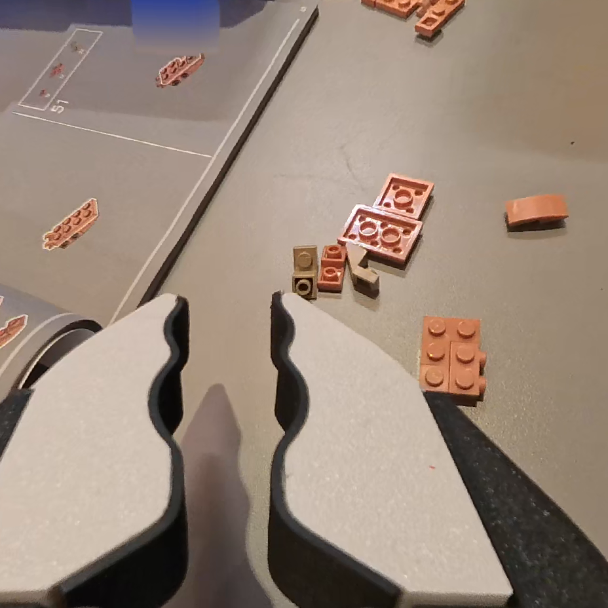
The spot at (71, 383) has a depth from the camera of 89 mm.
The spot at (153, 331) has a depth from the camera of 106 mm.
The spot at (244, 197) has a depth from the camera of 207 mm.
The spot at (589, 504) has a depth from the camera of 143 mm.
The spot at (63, 561) has a depth from the camera of 59 mm.
The spot at (555, 153) has a depth from the camera of 199 mm.
Measured point to point, the spot at (244, 197) and the spot at (71, 383) are 131 mm apart.
The distance between the lens and the spot at (524, 43) is 226 mm.
